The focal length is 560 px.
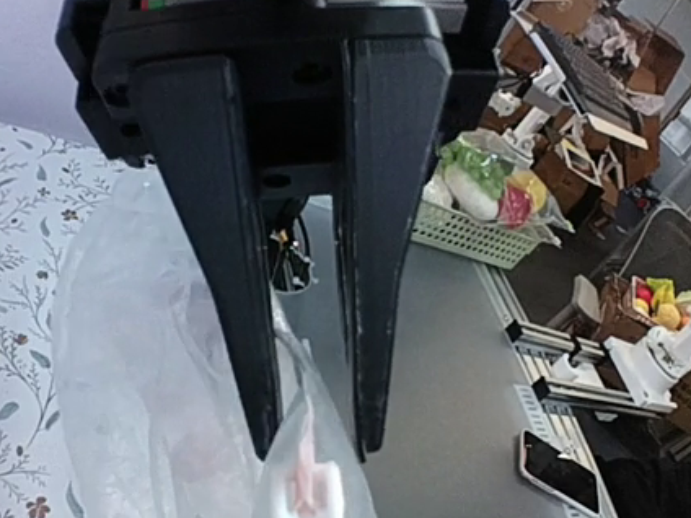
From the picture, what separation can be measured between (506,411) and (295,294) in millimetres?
318

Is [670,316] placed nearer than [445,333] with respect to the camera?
No

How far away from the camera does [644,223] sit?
1.642 metres

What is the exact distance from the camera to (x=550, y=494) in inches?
24.28

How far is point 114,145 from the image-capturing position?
13.2cm

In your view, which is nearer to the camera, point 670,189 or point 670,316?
point 670,316

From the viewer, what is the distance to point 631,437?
0.918m

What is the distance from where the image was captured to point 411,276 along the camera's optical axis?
0.813m

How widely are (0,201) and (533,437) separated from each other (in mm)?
693

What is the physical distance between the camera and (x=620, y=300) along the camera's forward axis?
137.1 centimetres

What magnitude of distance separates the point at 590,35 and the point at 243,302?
4.019 m

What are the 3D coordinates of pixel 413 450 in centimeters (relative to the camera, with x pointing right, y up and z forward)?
(7.3, -20.0, 55.8)

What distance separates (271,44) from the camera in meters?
0.101

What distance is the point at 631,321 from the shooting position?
1277 mm

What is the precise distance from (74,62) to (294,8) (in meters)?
0.050

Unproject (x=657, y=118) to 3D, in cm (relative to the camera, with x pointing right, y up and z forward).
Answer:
(254.5, 117.8, 397.3)

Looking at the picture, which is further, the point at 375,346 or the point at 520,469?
the point at 520,469

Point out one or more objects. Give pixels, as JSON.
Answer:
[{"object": "pink zipper", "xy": [305, 482]}]
